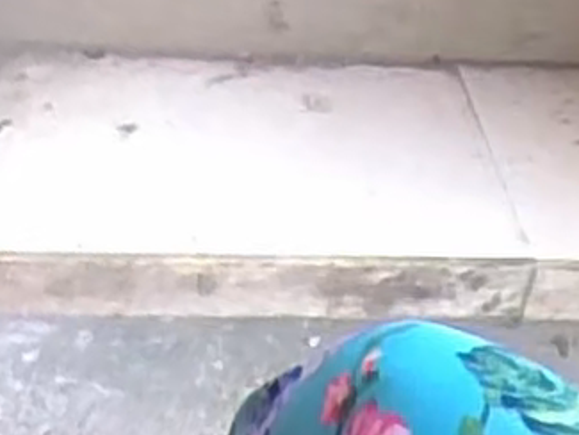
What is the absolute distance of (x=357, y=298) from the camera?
1.00 metres

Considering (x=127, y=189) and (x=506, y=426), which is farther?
(x=127, y=189)

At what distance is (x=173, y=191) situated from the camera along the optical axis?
3.864ft

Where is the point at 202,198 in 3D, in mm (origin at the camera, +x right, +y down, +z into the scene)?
(-85, -18, 1183)

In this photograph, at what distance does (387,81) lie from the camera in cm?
122.2

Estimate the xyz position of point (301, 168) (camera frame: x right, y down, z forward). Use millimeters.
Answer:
(12, -47, 1192)

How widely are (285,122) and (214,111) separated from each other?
6.9 centimetres

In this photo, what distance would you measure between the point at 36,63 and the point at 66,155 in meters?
0.14

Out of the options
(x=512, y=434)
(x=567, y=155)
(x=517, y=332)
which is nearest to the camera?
(x=512, y=434)

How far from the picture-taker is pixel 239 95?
118.0cm

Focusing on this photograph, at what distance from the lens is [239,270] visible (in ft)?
3.21

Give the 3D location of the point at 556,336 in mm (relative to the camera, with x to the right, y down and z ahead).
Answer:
(221, 99, 1026)

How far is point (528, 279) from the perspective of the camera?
1.00 m

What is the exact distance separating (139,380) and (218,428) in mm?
78

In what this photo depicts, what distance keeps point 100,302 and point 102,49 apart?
0.36 meters

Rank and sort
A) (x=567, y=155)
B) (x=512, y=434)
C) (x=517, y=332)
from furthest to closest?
(x=567, y=155) → (x=517, y=332) → (x=512, y=434)

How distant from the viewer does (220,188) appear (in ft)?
3.90

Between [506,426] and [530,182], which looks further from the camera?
[530,182]

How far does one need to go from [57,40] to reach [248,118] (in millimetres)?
230

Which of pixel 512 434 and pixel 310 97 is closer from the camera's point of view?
pixel 512 434

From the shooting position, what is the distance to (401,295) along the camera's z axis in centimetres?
100.1

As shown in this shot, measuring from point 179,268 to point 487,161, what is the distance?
32.9 cm

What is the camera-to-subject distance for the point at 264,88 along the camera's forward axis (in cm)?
118.9
